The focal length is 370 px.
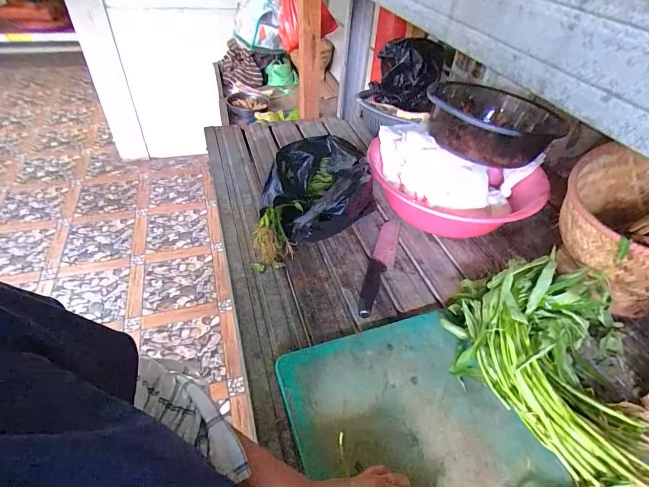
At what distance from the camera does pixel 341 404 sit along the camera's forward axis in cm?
48.6

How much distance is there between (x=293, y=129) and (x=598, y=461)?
942 mm

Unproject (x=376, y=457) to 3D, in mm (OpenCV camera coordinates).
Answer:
(63, 258, 441)

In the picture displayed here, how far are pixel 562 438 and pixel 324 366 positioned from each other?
0.305m

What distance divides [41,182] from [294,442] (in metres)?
2.351

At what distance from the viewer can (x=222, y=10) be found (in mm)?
1657

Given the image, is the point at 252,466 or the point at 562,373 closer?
the point at 252,466

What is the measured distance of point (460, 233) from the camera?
2.400 ft

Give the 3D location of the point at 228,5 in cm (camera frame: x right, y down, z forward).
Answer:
(-42.2, -104.0, 159.6)

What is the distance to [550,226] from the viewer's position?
83.8 centimetres

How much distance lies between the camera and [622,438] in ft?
1.492

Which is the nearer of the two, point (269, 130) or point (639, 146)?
point (639, 146)

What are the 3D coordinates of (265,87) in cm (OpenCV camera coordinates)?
(-32.9, -87.0, 203.2)

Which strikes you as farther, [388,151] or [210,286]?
[210,286]

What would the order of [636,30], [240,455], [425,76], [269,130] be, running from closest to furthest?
1. [636,30]
2. [240,455]
3. [425,76]
4. [269,130]

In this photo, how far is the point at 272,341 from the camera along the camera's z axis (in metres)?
0.558

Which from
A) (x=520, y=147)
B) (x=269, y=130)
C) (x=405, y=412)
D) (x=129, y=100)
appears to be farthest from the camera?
(x=129, y=100)

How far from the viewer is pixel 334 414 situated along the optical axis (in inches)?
18.79

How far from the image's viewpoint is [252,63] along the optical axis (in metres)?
1.940

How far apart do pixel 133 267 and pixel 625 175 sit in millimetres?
1869

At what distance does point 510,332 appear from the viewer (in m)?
0.498

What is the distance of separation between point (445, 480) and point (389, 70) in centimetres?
90.4

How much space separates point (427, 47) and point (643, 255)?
2.144 feet
